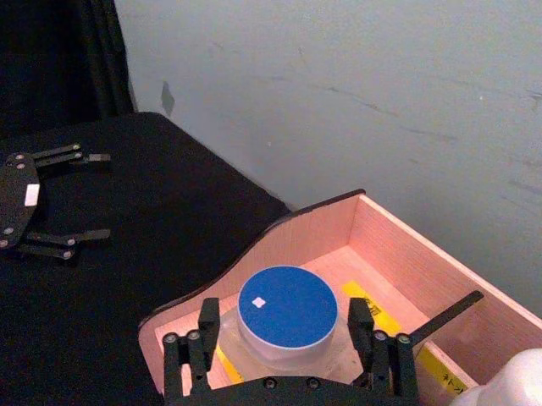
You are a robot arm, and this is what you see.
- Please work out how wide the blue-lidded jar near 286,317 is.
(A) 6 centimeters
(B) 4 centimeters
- B
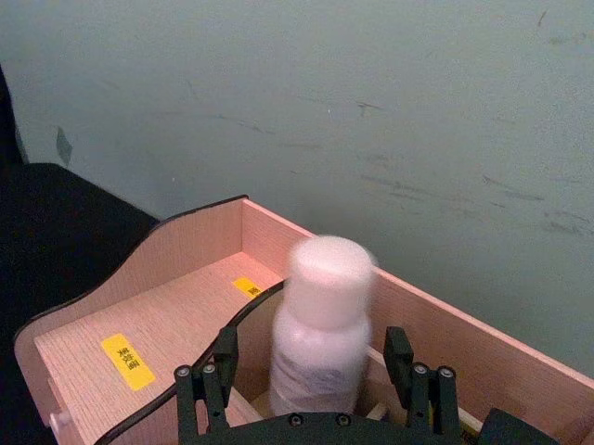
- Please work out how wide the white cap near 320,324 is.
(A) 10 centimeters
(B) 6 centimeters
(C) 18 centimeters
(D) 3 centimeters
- D
